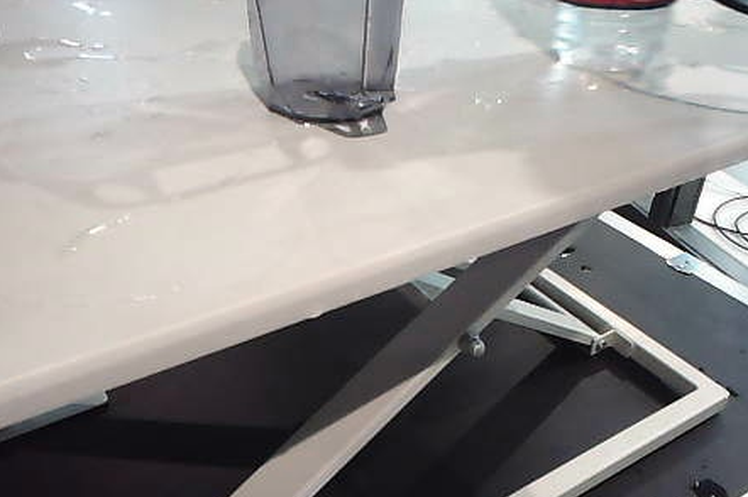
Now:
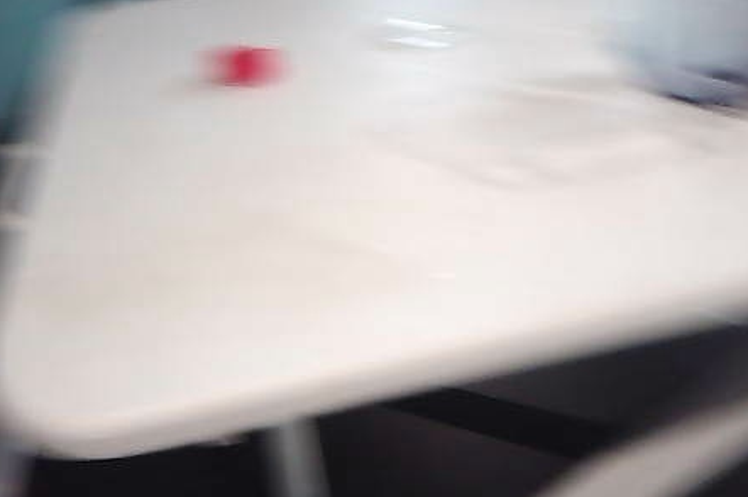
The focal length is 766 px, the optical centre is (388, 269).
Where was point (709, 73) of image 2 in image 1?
[307, 91]
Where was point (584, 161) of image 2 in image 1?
[193, 177]
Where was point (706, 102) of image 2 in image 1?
[309, 117]
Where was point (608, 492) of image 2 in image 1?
[275, 495]
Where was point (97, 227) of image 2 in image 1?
out of view
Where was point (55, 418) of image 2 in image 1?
out of view
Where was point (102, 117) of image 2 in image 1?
out of view
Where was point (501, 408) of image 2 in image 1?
[179, 431]
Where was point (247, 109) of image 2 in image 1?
out of view
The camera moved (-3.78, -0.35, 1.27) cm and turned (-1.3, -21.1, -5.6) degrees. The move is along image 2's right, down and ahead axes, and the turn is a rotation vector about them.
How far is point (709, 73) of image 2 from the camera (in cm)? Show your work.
In image 1: (307, 91)
Lens distortion: small
Without the rotation = (307, 91) rotated by (1.3, 21.1, 5.6) degrees = (614, 73)
Parallax in x = 614 - 709 = -95 px
Pixels from centre = 614 - 388 = 226 px
Depth = (focal length * move right - pixels from centre * move ahead) / parallax = (766 * (-3.78) - 226 * 1.27) / (-95) = (-2895.48 - 287.02) / (-95) = -3182.5 / (-95) = 33.5 cm
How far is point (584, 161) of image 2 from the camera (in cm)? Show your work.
In image 1: (193, 177)
Lens distortion: small
Without the rotation = (193, 177) rotated by (1.3, 21.1, 5.6) degrees = (490, 157)
Parallax in x = 490 - 584 = -94 px
Pixels from centre = 490 - 388 = 102 px
Depth = (focal length * move right - pixels from centre * move ahead) / parallax = (766 * (-3.78) - 102 * 1.27) / (-94) = (-2895.48 - 129.54) / (-94) = -3025.02 / (-94) = 32.2 cm
